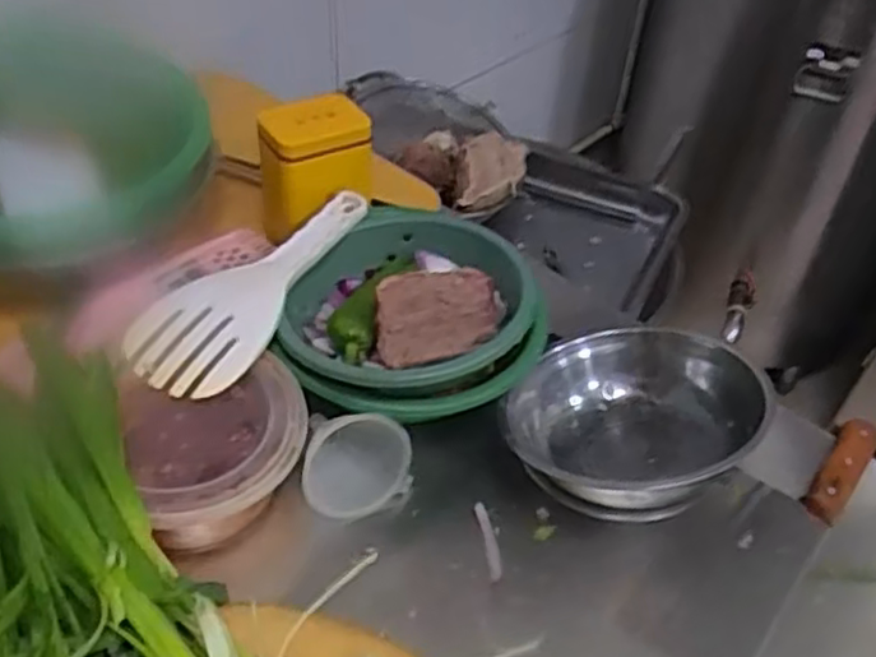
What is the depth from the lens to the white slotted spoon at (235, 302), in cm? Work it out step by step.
Opposite edges: (121, 353), (369, 206)
Actual size across the view ≈ 22.6 cm
Size in pixels = √((369 - 121)² + (353 - 206)²) = 288 px
Focal length ≈ 860 px
Depth = focal length · actual size / size in pixels = 860 · 22.6 / 288 = 67.5 cm
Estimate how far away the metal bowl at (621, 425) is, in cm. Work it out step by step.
Opposite edges: (498, 410), (776, 410)
Actual size across the view ≈ 21.7 cm
Size in pixels = 776 - 498 = 278 px
Depth = focal length · actual size / size in pixels = 860 · 21.7 / 278 = 67.1 cm
